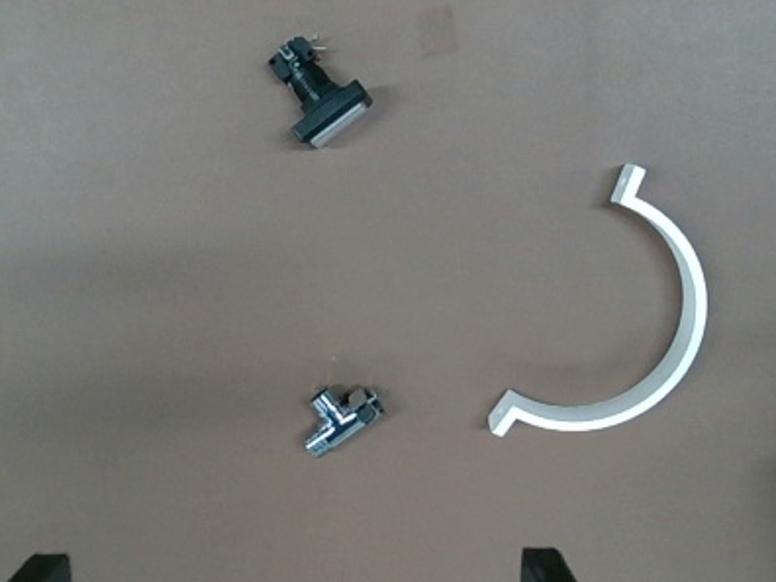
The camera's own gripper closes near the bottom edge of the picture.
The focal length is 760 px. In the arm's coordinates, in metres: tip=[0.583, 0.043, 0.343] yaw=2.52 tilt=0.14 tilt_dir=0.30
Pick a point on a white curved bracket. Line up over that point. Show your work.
White curved bracket: pixel (514, 408)
Going straight down, the gripper lands at: (378, 270)
Gap right in the picture ≈ 0.090 m
Gap up in the picture ≈ -0.089 m
Picture right, in the arm's axes = (cos(yaw), sin(yaw)) = (cos(2.52), sin(2.52)) = (-0.813, 0.582)
Picture up, in the arm's axes = (-sin(yaw), cos(yaw)) = (-0.582, -0.813)
Move = gap right × picture right + gap up × picture up = 0.090 × (-0.813, 0.582) + (-0.089) × (-0.582, -0.813) = (-0.021, 0.125) m
New position = tip + move = (0.583, 0.043) + (-0.021, 0.125) = (0.562, 0.168) m
Length of the move = √((-0.021)² + 0.125²) = 0.127 m
Already lined up (within 0.02 m)? 0.127 ≥ 0.02, so no
